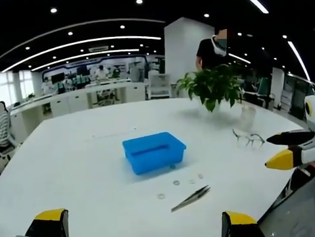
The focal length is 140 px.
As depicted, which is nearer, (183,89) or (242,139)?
(242,139)

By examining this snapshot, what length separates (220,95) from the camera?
2.276ft

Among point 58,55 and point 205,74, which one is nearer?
point 205,74

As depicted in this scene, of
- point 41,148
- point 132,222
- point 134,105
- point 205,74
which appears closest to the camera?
point 132,222

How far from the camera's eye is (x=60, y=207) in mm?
224

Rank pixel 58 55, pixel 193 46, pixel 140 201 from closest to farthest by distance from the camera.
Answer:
pixel 140 201
pixel 193 46
pixel 58 55

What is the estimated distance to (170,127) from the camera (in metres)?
0.674

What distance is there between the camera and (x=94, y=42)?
14.983 ft

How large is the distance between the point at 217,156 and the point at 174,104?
2.320 feet

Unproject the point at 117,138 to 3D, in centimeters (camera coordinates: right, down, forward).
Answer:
(-16.5, 8.2, 56.0)

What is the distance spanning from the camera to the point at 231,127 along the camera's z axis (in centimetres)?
69.7

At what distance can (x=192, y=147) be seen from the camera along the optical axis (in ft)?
1.624

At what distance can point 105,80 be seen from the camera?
500.6cm

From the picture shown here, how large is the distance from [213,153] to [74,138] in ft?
1.985

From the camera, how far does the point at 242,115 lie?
656mm

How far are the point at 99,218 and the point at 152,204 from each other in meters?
0.122

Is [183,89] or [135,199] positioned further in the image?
[183,89]

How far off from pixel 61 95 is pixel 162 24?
354.1 centimetres

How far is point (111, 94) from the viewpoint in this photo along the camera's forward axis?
4.719 m

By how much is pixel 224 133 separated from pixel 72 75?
19.425 ft

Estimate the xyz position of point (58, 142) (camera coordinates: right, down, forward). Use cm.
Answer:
(-47.4, 9.2, 53.5)

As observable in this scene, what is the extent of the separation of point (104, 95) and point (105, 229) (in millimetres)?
4904

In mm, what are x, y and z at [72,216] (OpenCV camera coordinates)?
(-190, 210, 206)
